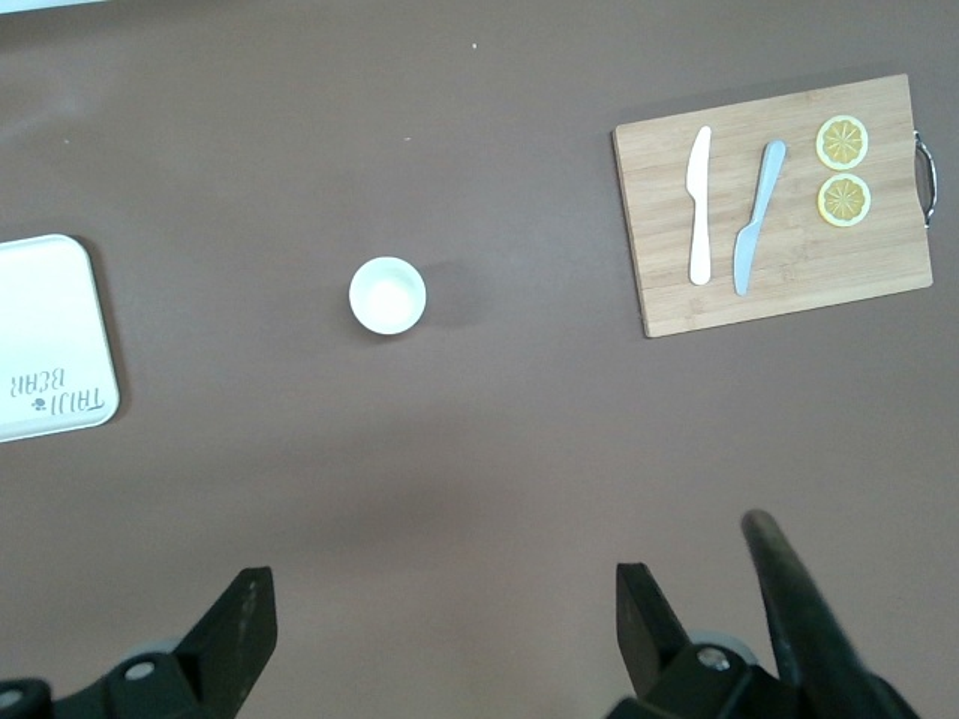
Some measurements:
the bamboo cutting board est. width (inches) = 12.9
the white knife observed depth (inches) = 25.0
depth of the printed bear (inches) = 26.1
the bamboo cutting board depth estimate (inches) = 25.1
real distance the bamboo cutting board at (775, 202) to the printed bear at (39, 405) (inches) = 34.1
